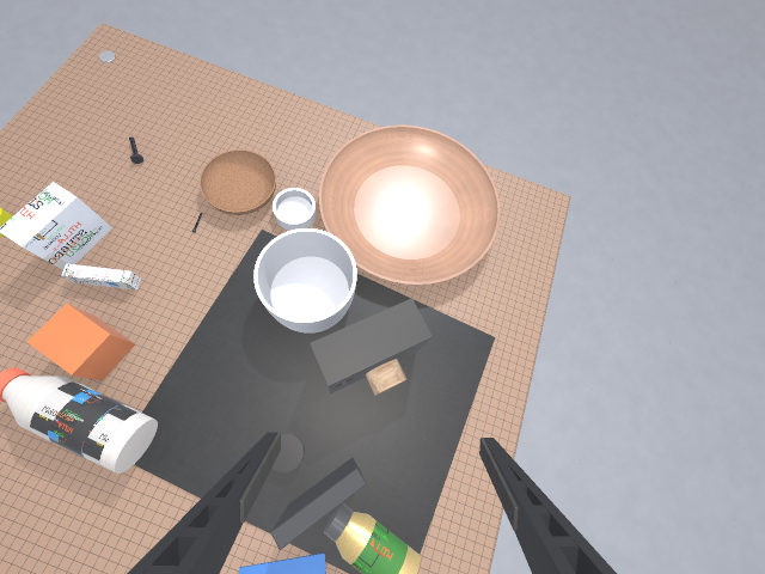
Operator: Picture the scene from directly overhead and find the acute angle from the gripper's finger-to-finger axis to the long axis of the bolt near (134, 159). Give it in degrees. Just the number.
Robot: 66
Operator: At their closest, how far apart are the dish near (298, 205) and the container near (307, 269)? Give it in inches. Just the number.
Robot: 1.4
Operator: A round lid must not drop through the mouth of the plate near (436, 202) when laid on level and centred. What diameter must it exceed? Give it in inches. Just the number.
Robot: 8.9
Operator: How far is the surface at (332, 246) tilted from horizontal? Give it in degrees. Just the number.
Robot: 88
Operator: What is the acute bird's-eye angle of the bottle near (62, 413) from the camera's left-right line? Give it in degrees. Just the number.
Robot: 23
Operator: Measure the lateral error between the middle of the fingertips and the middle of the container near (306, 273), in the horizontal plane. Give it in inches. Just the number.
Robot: 6.5
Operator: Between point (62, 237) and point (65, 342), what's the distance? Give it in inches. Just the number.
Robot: 4.8
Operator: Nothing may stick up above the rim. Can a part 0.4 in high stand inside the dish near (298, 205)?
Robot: Yes.
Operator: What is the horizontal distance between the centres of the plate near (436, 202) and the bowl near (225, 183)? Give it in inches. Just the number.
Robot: 8.6
